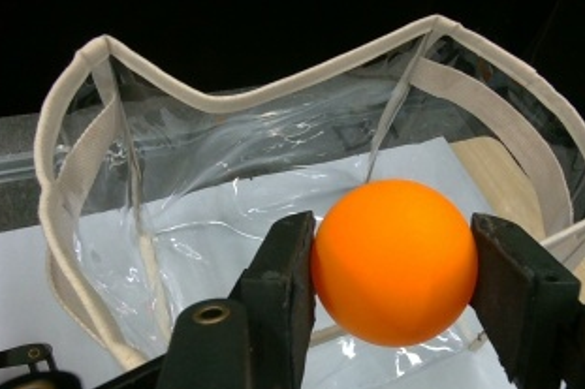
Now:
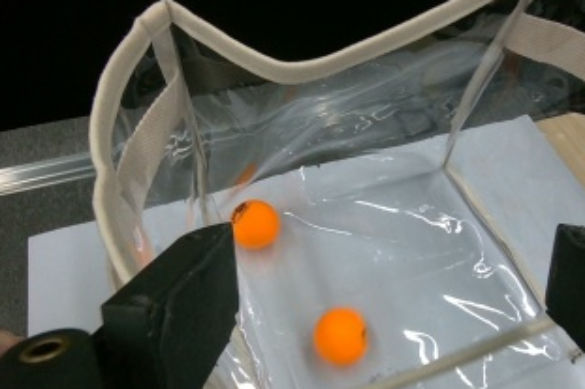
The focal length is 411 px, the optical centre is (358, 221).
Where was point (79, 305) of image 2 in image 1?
[5, 308]
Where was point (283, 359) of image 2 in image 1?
hidden
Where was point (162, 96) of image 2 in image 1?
[100, 117]
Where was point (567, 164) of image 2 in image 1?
[475, 181]
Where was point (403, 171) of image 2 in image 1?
[330, 185]
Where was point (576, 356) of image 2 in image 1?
[475, 345]
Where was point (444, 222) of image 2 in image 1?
hidden
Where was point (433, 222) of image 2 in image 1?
hidden
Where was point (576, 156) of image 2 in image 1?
[483, 175]
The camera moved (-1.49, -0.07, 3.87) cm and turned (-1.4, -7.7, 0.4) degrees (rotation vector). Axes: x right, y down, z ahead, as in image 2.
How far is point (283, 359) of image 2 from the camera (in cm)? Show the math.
Same point in image 1: hidden, so can't triangulate
Depth by eye ≈ 30.6 cm
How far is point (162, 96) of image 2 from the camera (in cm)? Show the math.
Same point in image 1: (100, 117)
Lens distortion: small
Without the rotation = (100, 117) rotated by (1.4, 7.7, -0.4) degrees = (169, 115)
Parallax in y = 115 - 96 = 19 px
Pixels from centre = 115 - 221 = -106 px
Depth = (focal length × move down - pixels from centre × move ahead) / parallax = (411 × (-0.07) - (-106) × 3.87) / 19 = (-28.77 - (-410.22)) / 19 = 381.45 / 19 = 20.1 cm
